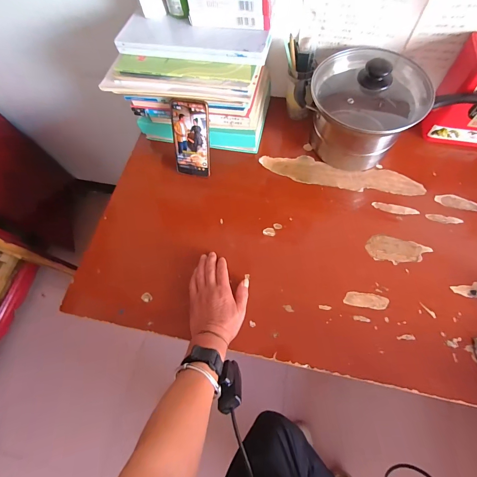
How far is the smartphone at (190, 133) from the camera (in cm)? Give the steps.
Opposite edges: (189, 100), (192, 174)
True size across the view: about 15.4 cm
Size in the image = sqrt((192 - 189)^2 + (174 - 100)^2) = 74 px
Focal length: about 290 px
Distance from the camera = focal length * true size / size in the image = 290 * 15.4 / 74 = 60.4 cm
